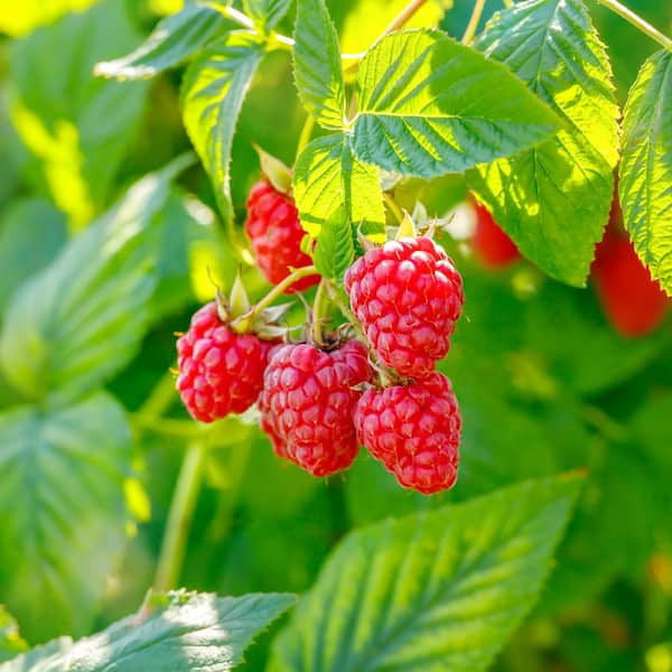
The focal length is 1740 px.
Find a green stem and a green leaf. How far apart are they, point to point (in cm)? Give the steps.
Green stem: at (179, 519), depth ≈ 39.6 cm
Green leaf: at (430, 585), depth ≈ 34.0 cm
Gap across the image ≈ 5.5 cm
Depth gap = 39.6 - 34.0 = 5.6 cm
Distance = √(gap across the image² + depth gap²) = √(5.5² + 5.6²) = 7.8 cm
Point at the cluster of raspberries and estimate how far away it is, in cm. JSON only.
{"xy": [341, 369], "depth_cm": 27.9}
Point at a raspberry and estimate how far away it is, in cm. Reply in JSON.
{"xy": [407, 302], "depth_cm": 25.9}
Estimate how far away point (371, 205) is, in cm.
26.3
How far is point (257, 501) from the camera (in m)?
0.43
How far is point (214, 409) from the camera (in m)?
0.29
